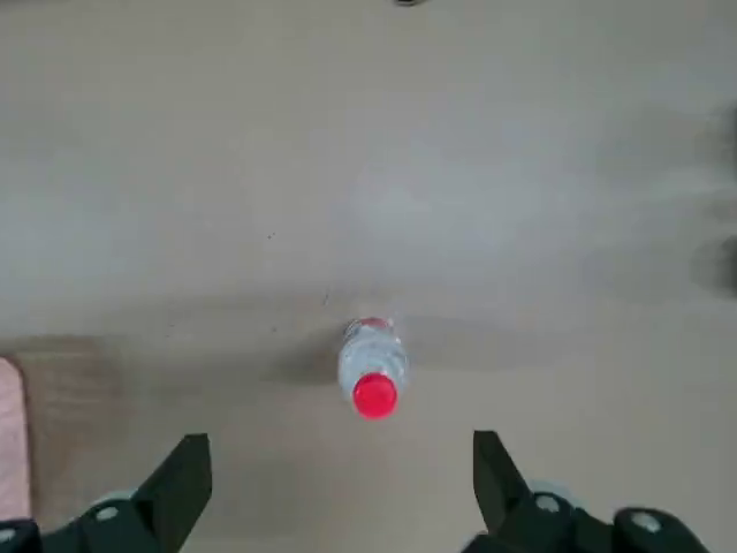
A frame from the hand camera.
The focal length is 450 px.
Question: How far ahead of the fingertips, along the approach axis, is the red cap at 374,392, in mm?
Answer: ~154 millimeters.

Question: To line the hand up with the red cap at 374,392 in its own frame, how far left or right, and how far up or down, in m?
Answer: Right by 0.011 meters, down by 0.043 meters.

